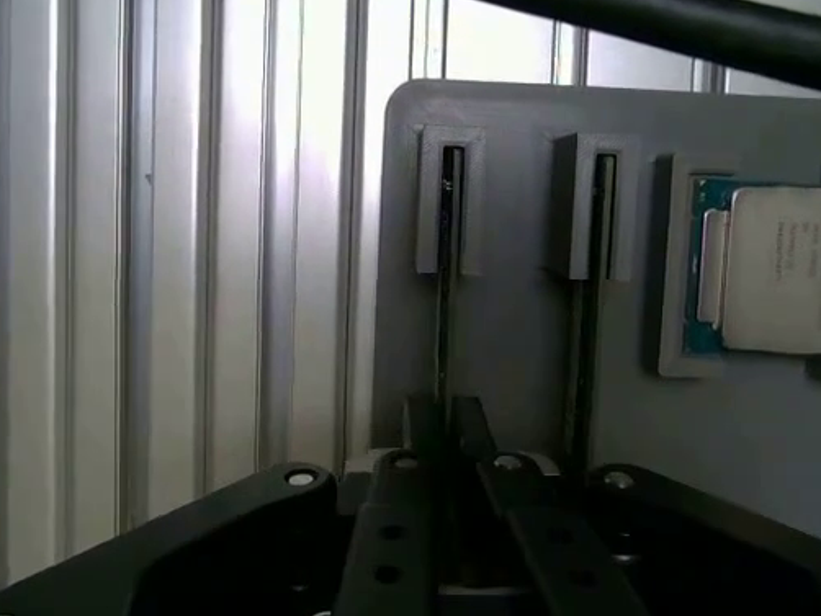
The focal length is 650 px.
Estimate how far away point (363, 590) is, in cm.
7.3
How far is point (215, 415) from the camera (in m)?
0.18
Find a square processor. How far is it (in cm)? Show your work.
Pixel: (789, 260)
Opposite edges: (787, 354), (793, 187)
Size in the image = sqrt((793 - 787)^2 + (354 - 187)^2) = 167 px
Real size ≈ 4.2 cm
Depth = focal length * real size / size in the image = 650 * 4.2 / 167 = 16.3 cm
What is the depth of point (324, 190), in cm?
18.1
